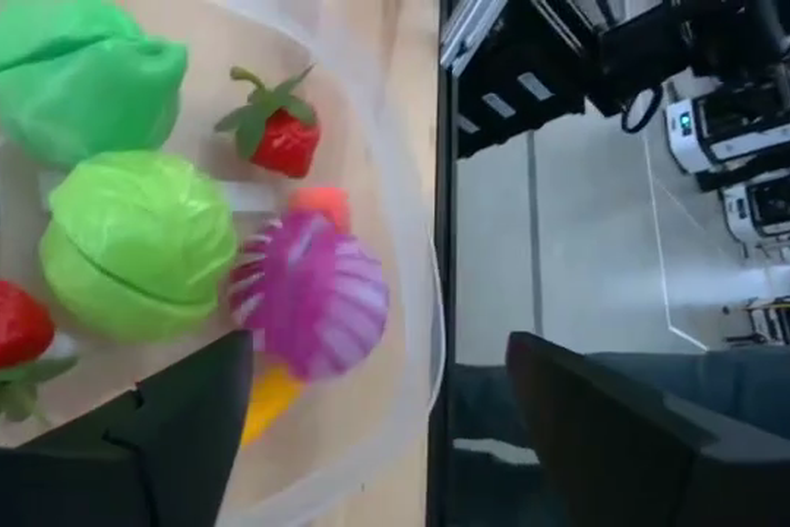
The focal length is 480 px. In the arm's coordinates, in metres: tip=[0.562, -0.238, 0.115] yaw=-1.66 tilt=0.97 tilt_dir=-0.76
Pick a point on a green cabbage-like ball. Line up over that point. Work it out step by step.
Green cabbage-like ball: at (73, 79)
Going straight down, the gripper lands at: (192, 385)
Gap right in the image ≈ -0.069 m
Gap up in the image ≈ 0.060 m
Image right, in the arm's axes = (cos(yaw), sin(yaw)) = (cos(-1.66), sin(-1.66)) = (-0.089, -0.996)
Image up, in the arm's axes = (-sin(yaw), cos(yaw)) = (0.996, -0.089)
Move = gap right · image right + gap up · image up = -0.069 · (-0.089, -0.996) + 0.060 · (0.996, -0.089) = (0.066, 0.063) m
New position = tip + move = (0.562, -0.238) + (0.066, 0.063) = (0.628, -0.175) m
Distance to move = √(0.066² + 0.063²) = 0.091 m
Lined up already (within 0.02 m)? 0.091 ≥ 0.02, so no
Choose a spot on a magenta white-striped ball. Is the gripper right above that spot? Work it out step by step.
Magenta white-striped ball: at (310, 299)
Going straight down, the gripper lands at: (192, 385)
Gap right in the image ≈ 0.011 m
Gap up in the image ≈ 0.023 m
Image right, in the arm's axes = (cos(yaw), sin(yaw)) = (cos(-1.66), sin(-1.66)) = (-0.089, -0.996)
Image up, in the arm's axes = (-sin(yaw), cos(yaw)) = (0.996, -0.089)
Move = gap right · image right + gap up · image up = 0.011 · (-0.089, -0.996) + 0.023 · (0.996, -0.089) = (0.022, -0.013) m
New position = tip + move = (0.562, -0.238) + (0.022, -0.013) = (0.584, -0.251) m
Distance to move = √(0.022² + (-0.013)²) = 0.026 m
Lined up (within 0.02 m)? 0.026 ≥ 0.02, so no
